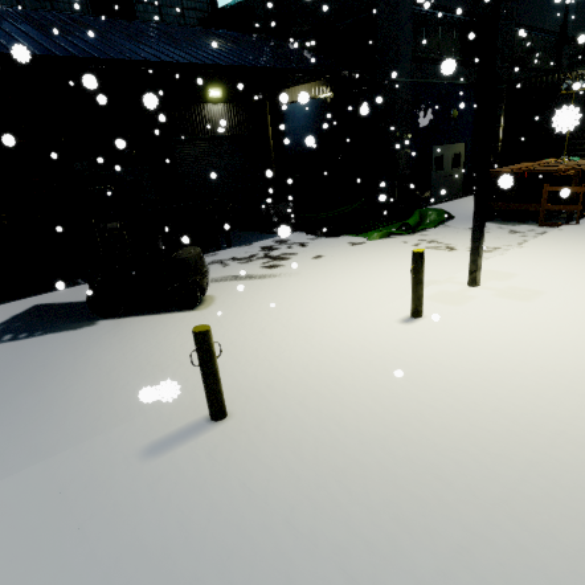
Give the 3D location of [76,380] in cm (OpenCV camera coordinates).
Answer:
(-337, 141, 659)

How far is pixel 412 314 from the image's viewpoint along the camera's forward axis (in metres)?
7.33

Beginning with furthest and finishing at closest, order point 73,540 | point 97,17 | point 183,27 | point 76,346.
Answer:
point 183,27 → point 97,17 → point 76,346 → point 73,540

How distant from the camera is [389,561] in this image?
290 centimetres

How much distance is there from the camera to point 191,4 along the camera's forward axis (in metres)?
22.7

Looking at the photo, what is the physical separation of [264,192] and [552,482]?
2177 centimetres

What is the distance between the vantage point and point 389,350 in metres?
6.23

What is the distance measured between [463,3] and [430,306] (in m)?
18.1

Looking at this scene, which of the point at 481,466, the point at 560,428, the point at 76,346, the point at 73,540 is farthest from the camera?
the point at 76,346

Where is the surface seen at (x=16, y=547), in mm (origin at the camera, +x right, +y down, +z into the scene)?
(-2310, 2146, 3381)

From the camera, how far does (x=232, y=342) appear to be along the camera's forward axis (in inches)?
293

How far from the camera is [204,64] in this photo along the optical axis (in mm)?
13806

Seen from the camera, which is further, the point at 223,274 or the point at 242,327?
the point at 223,274

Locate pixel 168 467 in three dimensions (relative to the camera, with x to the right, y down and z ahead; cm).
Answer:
(-126, 180, 416)

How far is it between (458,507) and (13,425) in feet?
18.1

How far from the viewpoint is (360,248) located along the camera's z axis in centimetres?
1353

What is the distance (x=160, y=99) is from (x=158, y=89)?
393 millimetres

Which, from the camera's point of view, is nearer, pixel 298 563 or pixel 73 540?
pixel 298 563

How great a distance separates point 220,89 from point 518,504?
21.4 m

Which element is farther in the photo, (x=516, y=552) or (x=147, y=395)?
(x=147, y=395)

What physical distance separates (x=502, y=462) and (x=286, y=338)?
4.23 m

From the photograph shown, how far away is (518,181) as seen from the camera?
15286mm

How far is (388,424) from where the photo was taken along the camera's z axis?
4485 mm
